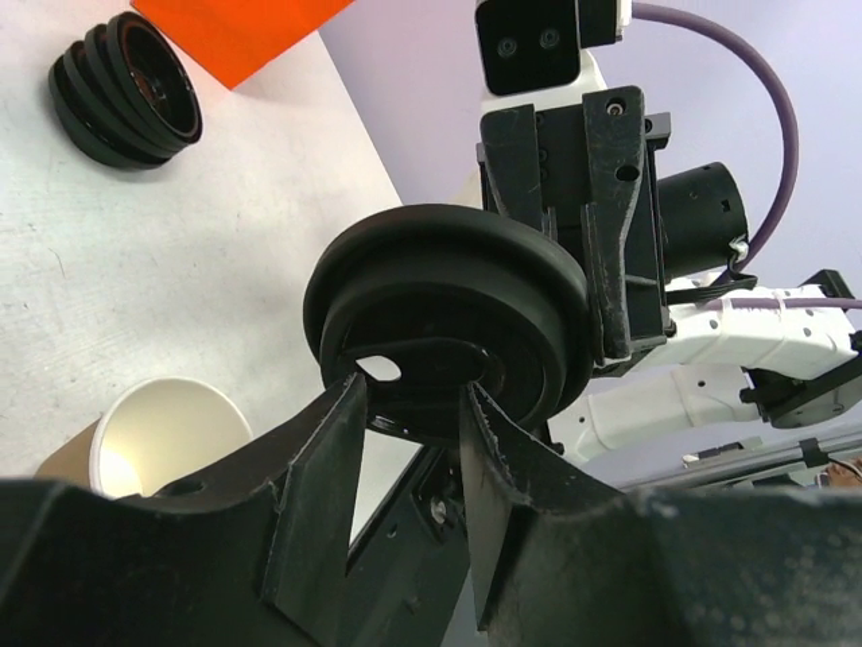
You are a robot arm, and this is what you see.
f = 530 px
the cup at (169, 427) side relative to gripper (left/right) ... left
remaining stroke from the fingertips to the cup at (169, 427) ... 6.0cm
